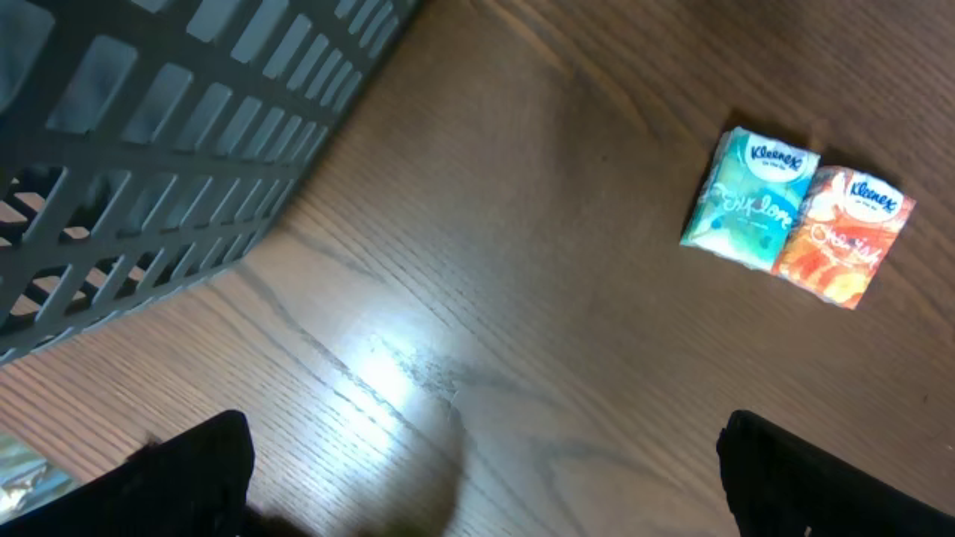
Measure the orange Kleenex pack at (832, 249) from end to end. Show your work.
Actual size ≈ 7.3 cm
Endpoints: (810, 290), (872, 176)
Apparent size = sqrt((872 - 810)^2 + (290 - 176)^2) = 130 px
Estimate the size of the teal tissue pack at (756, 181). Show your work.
Actual size ≈ 7.3 cm
Endpoints: (730, 259), (771, 139)
Apparent size = sqrt((771 - 730)^2 + (259 - 139)^2) = 127 px
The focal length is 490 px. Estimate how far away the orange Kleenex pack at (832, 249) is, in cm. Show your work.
Depth = focal length * actual size / apparent size = 490 * 7.3 / 130 = 27.5 cm
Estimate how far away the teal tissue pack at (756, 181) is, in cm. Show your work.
Depth = focal length * actual size / apparent size = 490 * 7.3 / 127 = 28.2 cm
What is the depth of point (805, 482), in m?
0.071
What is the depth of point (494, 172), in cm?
32.1
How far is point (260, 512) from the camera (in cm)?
35.7
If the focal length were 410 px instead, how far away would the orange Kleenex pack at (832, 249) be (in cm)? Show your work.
Depth = focal length * actual size / apparent size = 410 * 7.3 / 130 = 23.0 cm
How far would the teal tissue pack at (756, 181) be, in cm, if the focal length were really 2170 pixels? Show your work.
Depth = focal length * actual size / apparent size = 2170 * 7.3 / 127 = 124.7 cm
